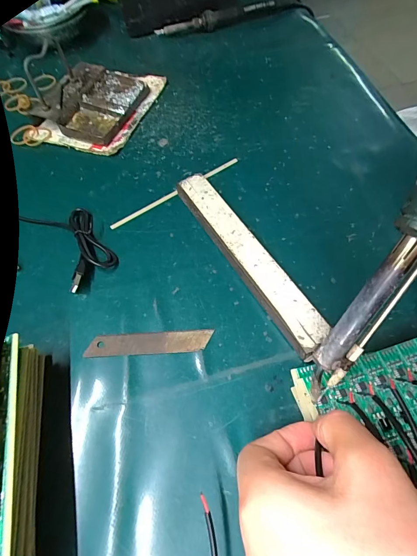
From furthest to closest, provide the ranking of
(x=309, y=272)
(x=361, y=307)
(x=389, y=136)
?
(x=389, y=136) → (x=309, y=272) → (x=361, y=307)

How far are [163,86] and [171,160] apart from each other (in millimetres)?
137

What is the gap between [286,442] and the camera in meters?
0.183

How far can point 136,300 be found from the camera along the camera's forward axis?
27.8 cm

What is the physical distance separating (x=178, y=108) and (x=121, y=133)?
0.079 meters

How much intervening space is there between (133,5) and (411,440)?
59.3 centimetres

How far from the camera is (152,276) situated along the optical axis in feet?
0.945

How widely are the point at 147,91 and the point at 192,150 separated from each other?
125 mm

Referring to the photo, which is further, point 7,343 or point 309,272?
point 309,272

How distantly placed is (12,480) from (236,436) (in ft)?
0.435

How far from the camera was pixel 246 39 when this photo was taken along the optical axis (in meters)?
0.460

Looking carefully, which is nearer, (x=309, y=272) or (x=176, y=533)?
(x=176, y=533)

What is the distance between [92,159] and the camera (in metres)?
0.371

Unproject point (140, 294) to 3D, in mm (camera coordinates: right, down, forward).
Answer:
(-58, 14, 280)

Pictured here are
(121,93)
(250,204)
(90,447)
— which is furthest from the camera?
(121,93)

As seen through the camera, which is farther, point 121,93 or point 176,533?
point 121,93

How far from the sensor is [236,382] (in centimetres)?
23.8

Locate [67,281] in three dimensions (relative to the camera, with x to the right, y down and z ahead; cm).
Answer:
(-12.6, 0.3, 29.2)

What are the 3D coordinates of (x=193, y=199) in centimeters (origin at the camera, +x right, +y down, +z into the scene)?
(-1.4, -7.3, 30.6)

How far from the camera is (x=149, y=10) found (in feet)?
1.538

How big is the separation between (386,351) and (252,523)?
14.1 centimetres

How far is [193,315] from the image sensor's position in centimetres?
26.7

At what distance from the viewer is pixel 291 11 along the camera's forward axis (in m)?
0.516
